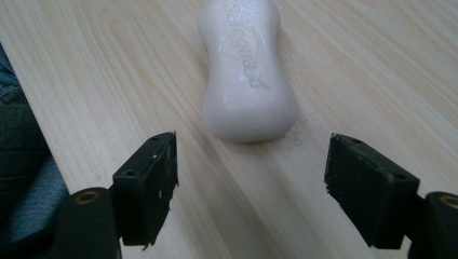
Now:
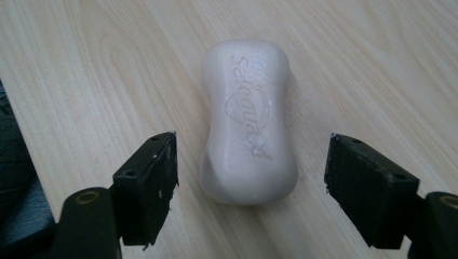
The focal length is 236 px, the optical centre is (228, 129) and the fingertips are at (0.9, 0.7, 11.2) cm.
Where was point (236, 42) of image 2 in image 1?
out of view
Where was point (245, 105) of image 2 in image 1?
[240, 44]
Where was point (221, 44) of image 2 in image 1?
out of view
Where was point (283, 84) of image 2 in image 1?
[275, 27]
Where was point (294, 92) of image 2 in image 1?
[286, 46]
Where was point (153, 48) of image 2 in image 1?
[150, 17]
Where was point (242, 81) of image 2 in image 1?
[236, 24]
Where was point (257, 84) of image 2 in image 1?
[250, 26]
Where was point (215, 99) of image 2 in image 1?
[211, 44]
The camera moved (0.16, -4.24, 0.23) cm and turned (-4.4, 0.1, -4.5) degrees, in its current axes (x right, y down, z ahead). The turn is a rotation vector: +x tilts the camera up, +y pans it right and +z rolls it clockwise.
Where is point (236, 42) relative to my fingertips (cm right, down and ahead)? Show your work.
In image 1: out of view, so can't triangulate
Estimated depth ≈ 13.0 cm
Right of the camera = (x - centre x) × depth / focal length = (236 - 228) × 13.0 / 236 = 0.4 cm
Down from the camera = (y - centre y) × depth / focal length = (42 - 129) × 13.0 / 236 = -4.8 cm
From the fingertips = (right, down, depth) - fingertips = (0.4, -4.8, 13.0) - (0.9, 0.7, 11.2) = (-0.5, -5.5, 1.8) cm
Would closing now pinch that exact spot? no
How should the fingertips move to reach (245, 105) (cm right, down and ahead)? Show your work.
In image 1: (240, 44)
Lens distortion: small
Corrected for the turn = (240, 44) rotated by (4.4, -0.1, 4.5) degrees = (248, 24)
Shift in y = 24 - 105 = -81 px
Pixels from centre = 24 - 129 = -105 px
Depth = (focal length × move down - pixels from centre × move ahead) / shift = (236 × (-4.24) - (-105) × 0.23) / (-81) = (-1000.64 - (-24.15)) / (-81) = -976.49 / (-81) = 12.1 cm
Right of the camera = (x - centre x) × depth / focal length = (245 - 228) × 12.1 / 236 = 0.9 cm
Down from the camera = (y - centre y) × depth / focal length = (105 - 129) × 12.1 / 236 = -1.2 cm
From the fingertips = (right, down, depth) - fingertips = (0.9, -1.2, 12.1) - (0.9, 0.7, 11.2) = (0.0, -1.9, 0.9) cm
Would closing now pinch that exact spot? maybe
